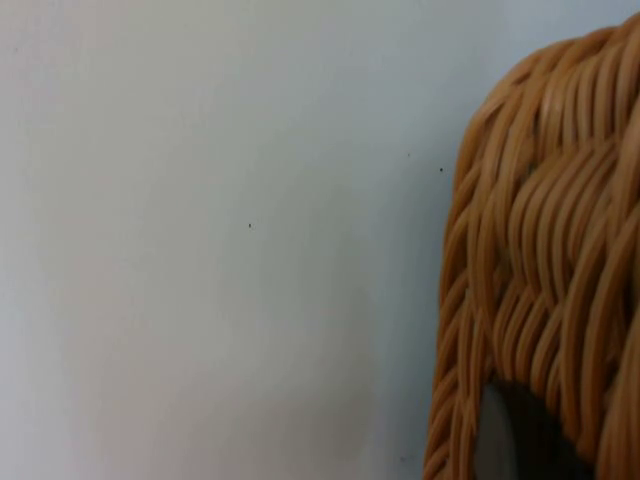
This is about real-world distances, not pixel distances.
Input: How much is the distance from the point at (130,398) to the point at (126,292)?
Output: about 3.7 centimetres
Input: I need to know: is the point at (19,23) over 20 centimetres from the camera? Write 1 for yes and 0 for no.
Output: 0
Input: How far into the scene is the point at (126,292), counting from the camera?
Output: about 19.0 centimetres
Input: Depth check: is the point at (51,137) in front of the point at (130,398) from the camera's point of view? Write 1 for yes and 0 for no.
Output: 1
